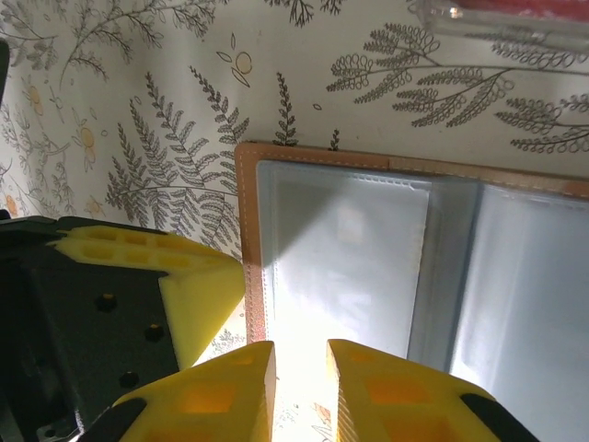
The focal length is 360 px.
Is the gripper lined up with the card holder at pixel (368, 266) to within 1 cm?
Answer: Nope.
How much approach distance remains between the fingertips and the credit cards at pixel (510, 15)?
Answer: Roughly 2.4 cm.
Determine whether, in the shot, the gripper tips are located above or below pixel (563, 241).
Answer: The gripper tips appear below pixel (563, 241) in the shot.
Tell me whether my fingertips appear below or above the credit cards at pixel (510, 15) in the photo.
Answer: The fingertips appear below the credit cards at pixel (510, 15) in the photo.
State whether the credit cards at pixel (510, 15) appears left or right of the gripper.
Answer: It's right for the credit cards at pixel (510, 15).
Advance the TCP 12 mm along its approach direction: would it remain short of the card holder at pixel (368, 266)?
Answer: Yep.
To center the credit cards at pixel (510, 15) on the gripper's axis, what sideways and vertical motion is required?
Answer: Go 4.8 cm to the right and 8.0 cm up.
